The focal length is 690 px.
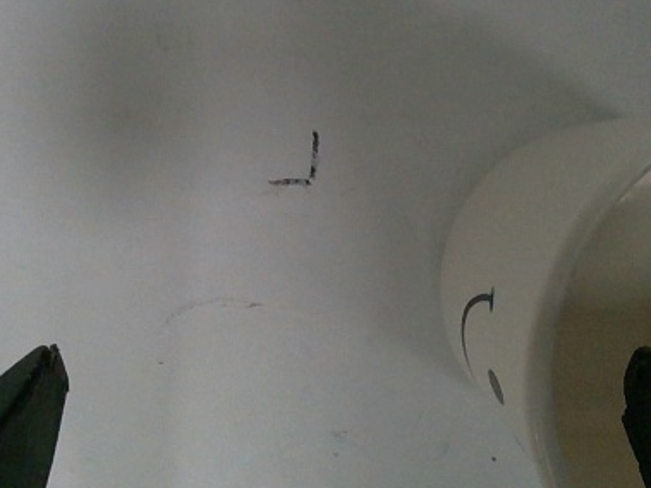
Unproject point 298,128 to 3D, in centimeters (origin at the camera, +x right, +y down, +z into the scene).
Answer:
(-0.8, -3.1, 18.5)

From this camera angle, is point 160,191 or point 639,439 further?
point 160,191

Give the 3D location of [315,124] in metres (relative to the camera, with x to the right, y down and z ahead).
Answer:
(-0.003, -0.032, 0.185)

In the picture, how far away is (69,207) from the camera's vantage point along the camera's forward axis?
181 millimetres

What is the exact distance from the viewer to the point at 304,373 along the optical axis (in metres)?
0.191

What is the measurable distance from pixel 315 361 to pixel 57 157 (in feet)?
0.295

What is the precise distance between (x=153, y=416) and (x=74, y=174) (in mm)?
70

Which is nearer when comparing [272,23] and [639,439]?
[639,439]

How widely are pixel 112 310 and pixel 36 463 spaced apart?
0.324 feet

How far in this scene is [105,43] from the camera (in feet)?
0.585

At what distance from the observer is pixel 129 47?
179mm

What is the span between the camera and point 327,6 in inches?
7.19

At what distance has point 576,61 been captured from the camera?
189 millimetres

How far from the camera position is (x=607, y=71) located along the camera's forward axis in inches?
7.50

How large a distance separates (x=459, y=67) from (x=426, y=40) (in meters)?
0.012

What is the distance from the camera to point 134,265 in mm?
184

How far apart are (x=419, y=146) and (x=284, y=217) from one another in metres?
0.041

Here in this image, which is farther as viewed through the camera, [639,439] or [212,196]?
[212,196]

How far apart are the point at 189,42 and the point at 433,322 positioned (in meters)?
0.101

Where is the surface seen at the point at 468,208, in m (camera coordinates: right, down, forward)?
(0.037, -0.009, 0.183)

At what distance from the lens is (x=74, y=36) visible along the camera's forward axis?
0.582 feet
